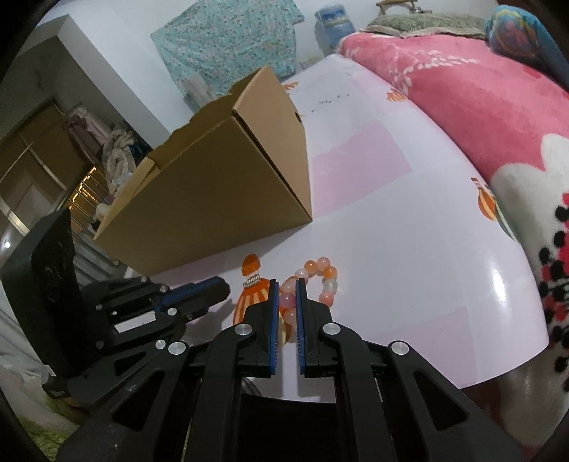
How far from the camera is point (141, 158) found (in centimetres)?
162.7

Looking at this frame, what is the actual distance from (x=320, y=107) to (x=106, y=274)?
8.667 ft

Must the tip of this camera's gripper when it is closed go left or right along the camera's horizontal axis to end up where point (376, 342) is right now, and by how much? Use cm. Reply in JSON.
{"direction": "right", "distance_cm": 4.7}

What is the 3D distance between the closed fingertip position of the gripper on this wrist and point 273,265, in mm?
57

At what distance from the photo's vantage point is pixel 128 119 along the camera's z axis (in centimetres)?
127.4

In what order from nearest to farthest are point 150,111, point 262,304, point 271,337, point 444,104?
point 271,337 → point 262,304 → point 444,104 → point 150,111

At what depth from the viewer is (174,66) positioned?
1374mm

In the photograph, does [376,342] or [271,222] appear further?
[271,222]

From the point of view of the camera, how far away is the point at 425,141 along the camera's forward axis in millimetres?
150

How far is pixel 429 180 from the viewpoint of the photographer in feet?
0.43

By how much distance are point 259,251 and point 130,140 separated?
2137mm

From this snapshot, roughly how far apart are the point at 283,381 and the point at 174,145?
0.39 metres

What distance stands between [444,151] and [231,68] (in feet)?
6.75

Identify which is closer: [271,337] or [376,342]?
[271,337]

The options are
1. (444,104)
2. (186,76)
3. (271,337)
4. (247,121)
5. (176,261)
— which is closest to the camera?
(271,337)

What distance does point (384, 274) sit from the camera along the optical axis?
122 millimetres

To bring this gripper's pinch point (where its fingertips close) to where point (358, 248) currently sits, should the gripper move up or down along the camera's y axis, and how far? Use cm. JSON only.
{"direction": "up", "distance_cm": 2.7}

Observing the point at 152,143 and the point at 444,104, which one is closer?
the point at 444,104

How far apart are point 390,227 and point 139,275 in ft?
1.25

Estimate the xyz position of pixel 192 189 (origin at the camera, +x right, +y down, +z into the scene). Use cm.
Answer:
(-7.4, -3.4, 15.2)

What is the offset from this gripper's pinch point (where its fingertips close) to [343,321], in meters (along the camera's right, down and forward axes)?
(0.031, 0.018, -0.003)

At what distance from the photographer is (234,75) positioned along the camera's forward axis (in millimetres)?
1539

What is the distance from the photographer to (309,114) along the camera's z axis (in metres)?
0.32

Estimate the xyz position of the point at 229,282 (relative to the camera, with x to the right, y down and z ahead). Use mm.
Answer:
(-58, 46, 197)

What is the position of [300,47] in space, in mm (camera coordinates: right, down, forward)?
(80, -1590, 1352)

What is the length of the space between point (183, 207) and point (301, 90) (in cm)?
43.6

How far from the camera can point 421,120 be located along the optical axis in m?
0.17
